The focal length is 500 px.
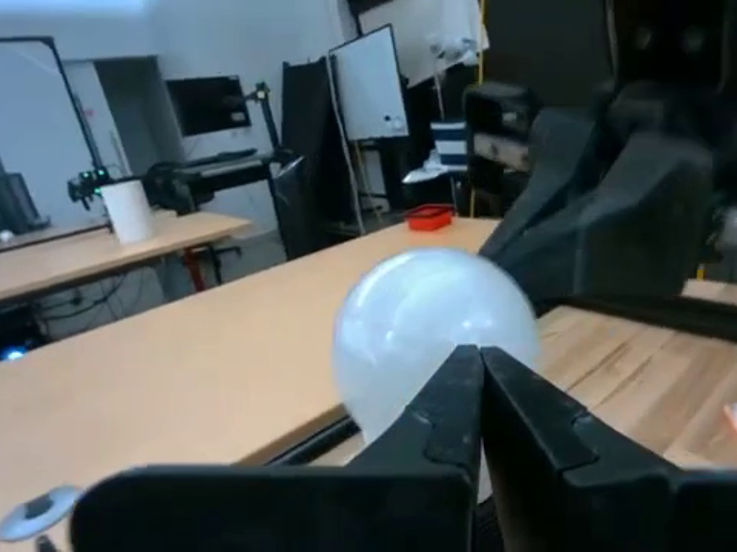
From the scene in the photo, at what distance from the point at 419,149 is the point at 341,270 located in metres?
2.617

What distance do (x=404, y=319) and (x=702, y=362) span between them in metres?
0.565

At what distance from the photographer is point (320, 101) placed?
141.53 inches

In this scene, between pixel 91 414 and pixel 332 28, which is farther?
pixel 332 28

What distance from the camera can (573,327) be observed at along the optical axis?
67.9 centimetres

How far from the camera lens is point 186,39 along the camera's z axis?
3965 millimetres

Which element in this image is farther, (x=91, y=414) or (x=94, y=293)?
(x=94, y=293)

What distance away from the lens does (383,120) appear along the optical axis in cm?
363.5

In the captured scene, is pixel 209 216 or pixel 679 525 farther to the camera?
pixel 209 216

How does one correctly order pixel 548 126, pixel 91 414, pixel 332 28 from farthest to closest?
1. pixel 332 28
2. pixel 91 414
3. pixel 548 126

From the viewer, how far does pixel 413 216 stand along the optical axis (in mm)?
1416

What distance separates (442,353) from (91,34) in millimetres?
4464

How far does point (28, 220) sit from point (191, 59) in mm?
1816

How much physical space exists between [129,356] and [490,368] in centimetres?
97.2

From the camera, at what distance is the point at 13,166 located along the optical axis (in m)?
3.409

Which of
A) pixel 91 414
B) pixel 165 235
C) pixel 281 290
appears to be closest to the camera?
pixel 91 414

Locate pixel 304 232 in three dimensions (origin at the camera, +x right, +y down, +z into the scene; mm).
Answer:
(-225, -158, 1842)

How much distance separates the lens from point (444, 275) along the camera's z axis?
12.9 centimetres

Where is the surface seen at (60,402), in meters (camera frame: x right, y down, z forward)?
(-0.467, 0.194, 0.807)

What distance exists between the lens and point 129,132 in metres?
3.884

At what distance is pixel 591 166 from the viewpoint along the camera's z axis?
177 mm

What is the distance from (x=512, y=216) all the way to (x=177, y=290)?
297.0cm

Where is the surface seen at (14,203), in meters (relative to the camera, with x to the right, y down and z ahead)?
(-1.919, -0.397, 2.921)
